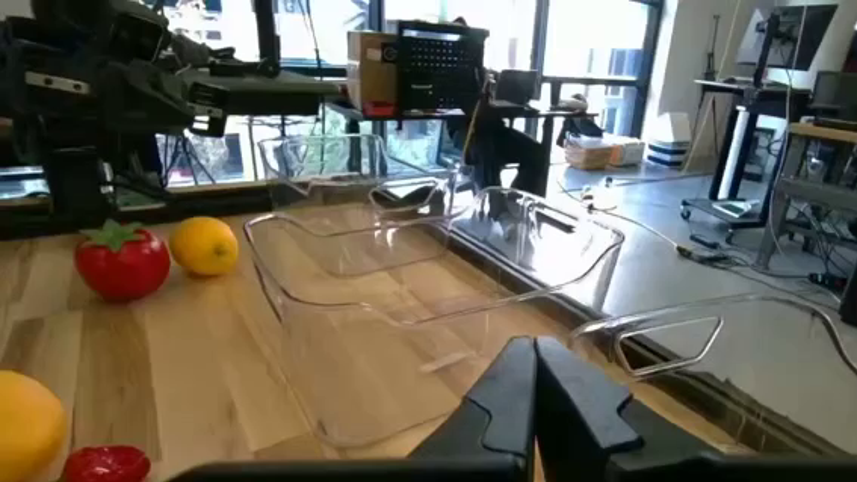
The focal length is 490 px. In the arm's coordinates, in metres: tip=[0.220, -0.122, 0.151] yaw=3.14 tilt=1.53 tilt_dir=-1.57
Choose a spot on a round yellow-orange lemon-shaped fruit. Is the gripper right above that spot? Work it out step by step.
Round yellow-orange lemon-shaped fruit: pixel (32, 410)
Spot straight below the gripper: below the picture
Error right in the picture ~ -0.246 m
Error up in the picture ~ 0.116 m
Picture right, in the arm's axes = (cos(yaw), sin(yaw)) = (cos(3.14), sin(3.14)) = (-1.000, 0.002)
Picture up, in the arm's axes = (-sin(yaw), cos(yaw)) = (-0.002, -1.000)
Move = error right * picture right + error up * picture up = -0.246 * (-1.000, 0.002) + 0.116 * (-0.002, -1.000) = (0.246, -0.116) m
Goal = tip + move = (0.220, -0.122) + (0.246, -0.116) = (0.466, -0.238) m
Length of the move = sqrt(0.246**2 + (-0.116)**2) = 0.272 m
Lined up (within 0.02 m)? 0.272 >= 0.02, so no
